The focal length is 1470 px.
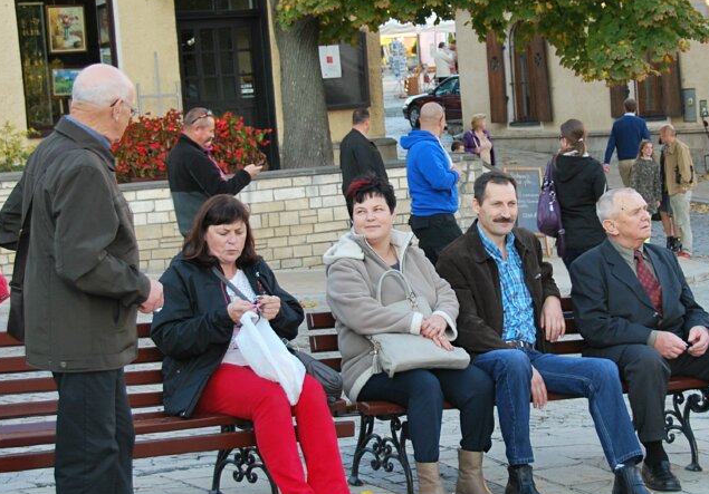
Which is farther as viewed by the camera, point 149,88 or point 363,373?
point 149,88

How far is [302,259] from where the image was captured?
55.4 feet

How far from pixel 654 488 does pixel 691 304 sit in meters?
1.02

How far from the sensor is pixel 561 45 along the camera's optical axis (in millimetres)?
17708

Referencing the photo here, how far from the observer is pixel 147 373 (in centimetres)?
686

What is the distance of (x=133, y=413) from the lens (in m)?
6.76

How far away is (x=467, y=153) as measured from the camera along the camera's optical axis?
1882cm

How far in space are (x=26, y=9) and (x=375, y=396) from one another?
13674mm

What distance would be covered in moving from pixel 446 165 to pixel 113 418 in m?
6.49

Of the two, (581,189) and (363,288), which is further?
(581,189)

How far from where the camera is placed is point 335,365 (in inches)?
285

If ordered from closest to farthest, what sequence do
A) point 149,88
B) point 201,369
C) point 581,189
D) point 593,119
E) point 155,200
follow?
point 201,369, point 581,189, point 155,200, point 149,88, point 593,119

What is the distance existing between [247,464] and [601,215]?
219 cm

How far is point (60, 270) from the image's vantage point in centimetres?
522

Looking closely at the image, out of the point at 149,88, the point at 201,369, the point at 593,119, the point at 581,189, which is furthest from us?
the point at 593,119

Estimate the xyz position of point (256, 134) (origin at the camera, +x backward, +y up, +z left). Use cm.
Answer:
(-1742, 133, 116)

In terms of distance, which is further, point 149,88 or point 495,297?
point 149,88

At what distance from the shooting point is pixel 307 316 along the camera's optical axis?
729 cm

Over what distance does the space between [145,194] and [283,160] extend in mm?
2779

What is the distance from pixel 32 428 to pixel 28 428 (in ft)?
0.06

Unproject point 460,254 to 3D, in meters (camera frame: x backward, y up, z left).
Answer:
(-7.10, -0.04, -0.51)

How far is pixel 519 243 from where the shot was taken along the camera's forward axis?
7.29 meters

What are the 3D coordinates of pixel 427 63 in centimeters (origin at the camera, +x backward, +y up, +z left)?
(-5020, 628, -248)
